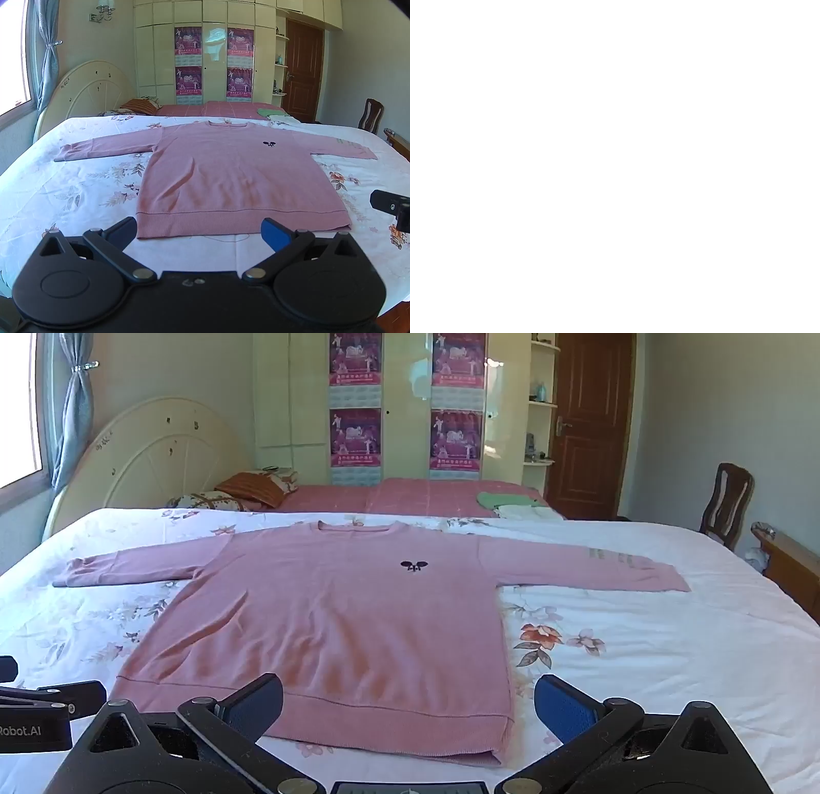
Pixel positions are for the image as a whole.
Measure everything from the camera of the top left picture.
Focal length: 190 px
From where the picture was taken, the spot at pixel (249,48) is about 7ft away.
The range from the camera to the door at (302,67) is 9ft.
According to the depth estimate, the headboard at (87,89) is 4ft from the camera.
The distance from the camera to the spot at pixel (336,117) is 9ft.
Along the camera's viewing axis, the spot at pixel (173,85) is 8ft out.
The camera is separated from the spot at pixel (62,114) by 3ft.
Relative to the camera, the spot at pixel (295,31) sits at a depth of 7ft.
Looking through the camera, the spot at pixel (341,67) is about 7ft away.
